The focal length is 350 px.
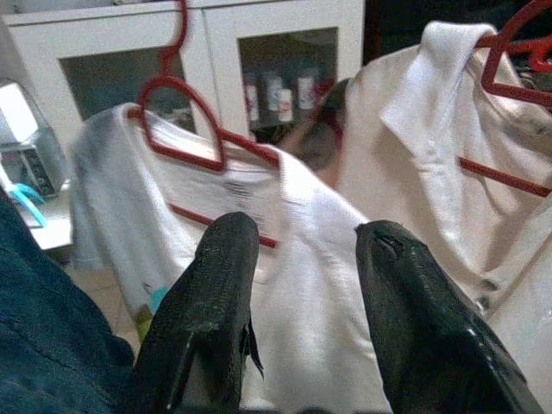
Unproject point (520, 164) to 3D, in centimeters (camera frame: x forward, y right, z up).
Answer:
(31.0, 21.0, 3.6)

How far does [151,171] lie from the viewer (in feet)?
1.023

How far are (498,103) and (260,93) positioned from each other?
67.0cm

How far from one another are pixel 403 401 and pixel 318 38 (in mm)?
878

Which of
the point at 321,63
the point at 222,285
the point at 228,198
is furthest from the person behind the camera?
the point at 321,63

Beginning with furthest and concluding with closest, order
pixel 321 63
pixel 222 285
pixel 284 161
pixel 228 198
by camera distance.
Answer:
pixel 321 63 > pixel 228 198 > pixel 284 161 > pixel 222 285

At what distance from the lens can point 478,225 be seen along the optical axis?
334 millimetres

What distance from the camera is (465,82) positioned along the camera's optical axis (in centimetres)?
30.8

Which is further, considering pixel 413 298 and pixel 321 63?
pixel 321 63

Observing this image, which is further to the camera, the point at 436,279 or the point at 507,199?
the point at 507,199

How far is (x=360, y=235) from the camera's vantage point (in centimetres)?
9.6

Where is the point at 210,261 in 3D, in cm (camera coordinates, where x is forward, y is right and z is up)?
(7.2, -1.5, -1.2)

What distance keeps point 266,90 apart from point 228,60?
141mm

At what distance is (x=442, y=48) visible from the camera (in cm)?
28.9

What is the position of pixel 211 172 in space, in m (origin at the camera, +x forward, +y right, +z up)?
(0.287, -0.057, 0.027)

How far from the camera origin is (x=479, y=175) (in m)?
0.326

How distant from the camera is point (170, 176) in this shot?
0.308 meters

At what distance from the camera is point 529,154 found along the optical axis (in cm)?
30.5

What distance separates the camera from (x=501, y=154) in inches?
12.38

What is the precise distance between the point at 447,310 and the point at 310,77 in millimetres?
900

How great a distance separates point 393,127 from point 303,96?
650 mm

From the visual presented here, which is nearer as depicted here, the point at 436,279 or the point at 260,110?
the point at 436,279

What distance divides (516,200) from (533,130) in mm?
63
